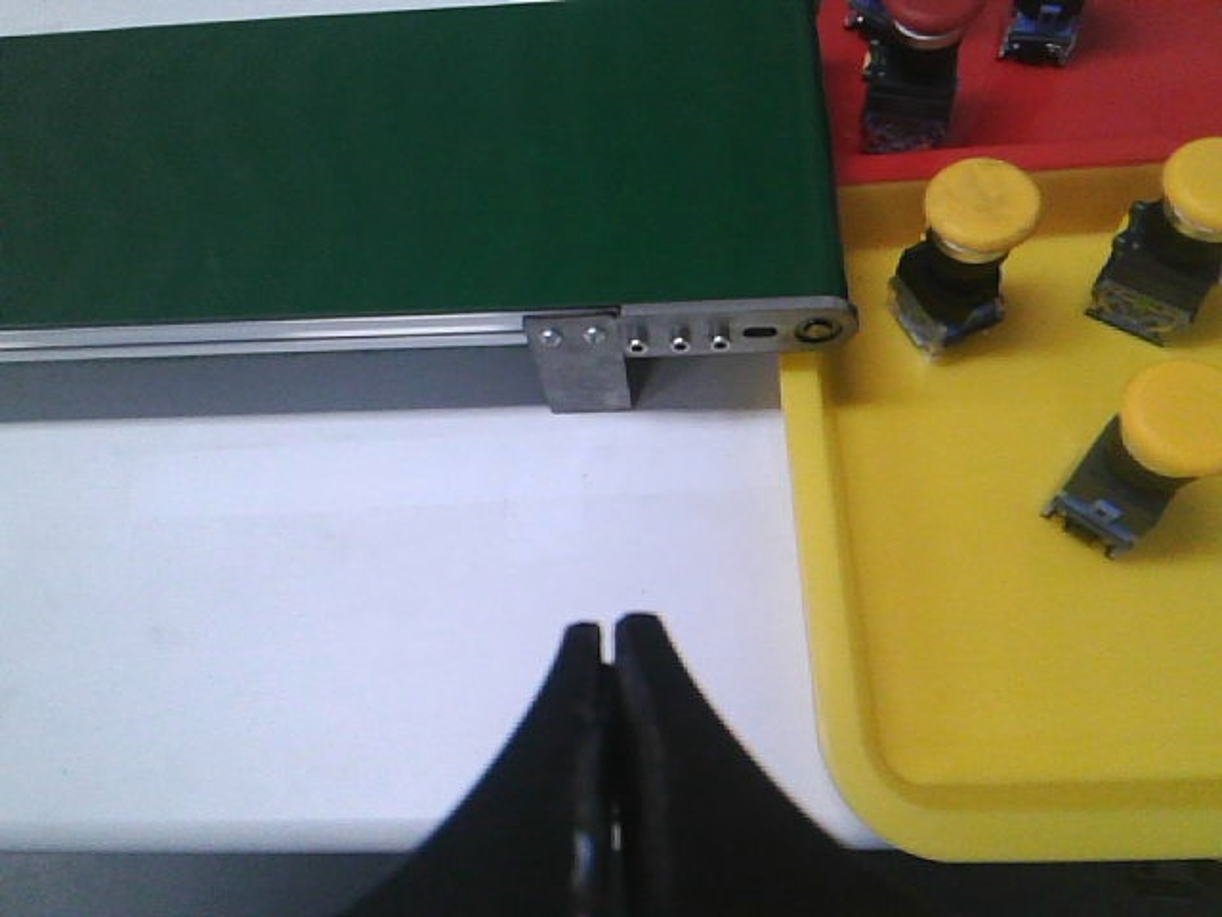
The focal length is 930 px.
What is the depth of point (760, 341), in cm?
32.6
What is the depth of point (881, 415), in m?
0.368
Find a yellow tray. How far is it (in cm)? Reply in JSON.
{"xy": [1020, 682], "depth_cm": 31.7}
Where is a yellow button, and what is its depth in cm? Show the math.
Location: (1173, 400)
Opposite edges: (1171, 362), (1171, 476)
Span in the image = 476 − 362 = 114 px
Physical span ≈ 3.5 cm
Depth = focal length × physical span / span in the image = 930 × 3.5 / 114 = 28.6 cm
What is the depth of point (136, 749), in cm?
33.8
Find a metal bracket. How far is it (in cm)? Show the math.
Location: (583, 352)
Opposite edges: (537, 366), (854, 333)
Span in the image = √((854 − 537)² + (366 − 333)²) = 319 px
Physical span ≈ 11.5 cm
Depth = focal length × physical span / span in the image = 930 × 11.5 / 319 = 33.5 cm
